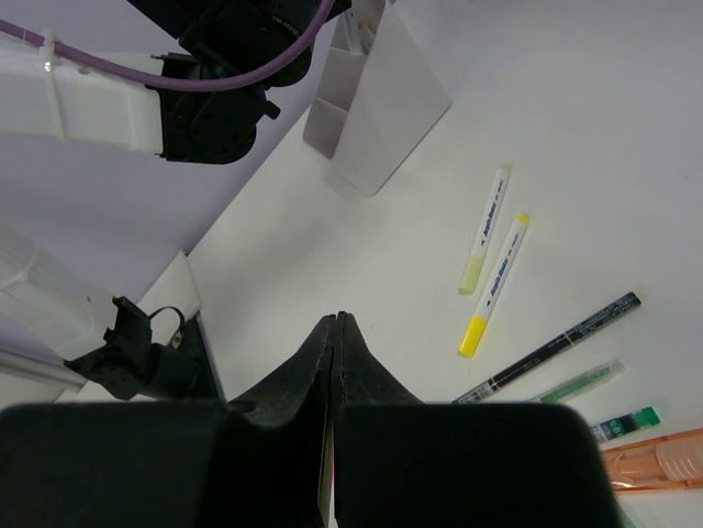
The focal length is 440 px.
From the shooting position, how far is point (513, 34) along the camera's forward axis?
1.527 ft

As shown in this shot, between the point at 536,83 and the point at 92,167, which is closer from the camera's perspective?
the point at 536,83

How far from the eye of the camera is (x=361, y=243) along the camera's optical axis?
0.467 meters

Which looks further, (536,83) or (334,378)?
(536,83)

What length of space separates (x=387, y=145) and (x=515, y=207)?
164 millimetres

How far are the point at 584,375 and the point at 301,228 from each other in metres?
0.376

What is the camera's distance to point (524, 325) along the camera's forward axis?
31.0cm

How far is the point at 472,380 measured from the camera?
1.038ft

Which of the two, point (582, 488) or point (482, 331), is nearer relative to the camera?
point (582, 488)

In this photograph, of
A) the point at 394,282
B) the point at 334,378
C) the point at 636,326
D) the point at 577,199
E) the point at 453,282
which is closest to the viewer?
the point at 334,378

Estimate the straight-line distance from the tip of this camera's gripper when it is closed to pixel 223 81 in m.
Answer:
0.201

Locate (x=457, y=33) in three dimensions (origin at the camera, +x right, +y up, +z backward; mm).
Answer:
(129, 289, -534)

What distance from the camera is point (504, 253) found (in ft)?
1.129

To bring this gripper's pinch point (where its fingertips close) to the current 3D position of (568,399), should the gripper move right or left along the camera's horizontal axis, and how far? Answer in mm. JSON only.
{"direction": "right", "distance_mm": 140}

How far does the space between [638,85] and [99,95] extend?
1.291ft

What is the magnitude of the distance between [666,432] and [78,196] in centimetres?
75.6

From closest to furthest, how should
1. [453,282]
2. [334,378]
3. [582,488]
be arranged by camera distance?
[582,488], [334,378], [453,282]

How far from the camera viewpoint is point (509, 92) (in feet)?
1.408

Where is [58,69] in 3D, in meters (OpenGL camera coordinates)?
(-0.182, 0.122, -0.265)

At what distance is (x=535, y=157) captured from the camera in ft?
1.217

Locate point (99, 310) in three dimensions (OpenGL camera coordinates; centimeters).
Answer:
(-25.7, -4.4, -43.6)

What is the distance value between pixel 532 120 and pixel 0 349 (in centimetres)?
86.2

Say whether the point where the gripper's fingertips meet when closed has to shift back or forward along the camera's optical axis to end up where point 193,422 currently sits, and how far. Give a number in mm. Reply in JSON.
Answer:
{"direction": "back", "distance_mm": 116}

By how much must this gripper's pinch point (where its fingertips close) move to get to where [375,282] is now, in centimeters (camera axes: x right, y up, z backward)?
(2.6, 0.5, -27.8)

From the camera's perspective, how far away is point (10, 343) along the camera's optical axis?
723 millimetres

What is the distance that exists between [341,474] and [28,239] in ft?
1.518

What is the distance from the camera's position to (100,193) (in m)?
0.670
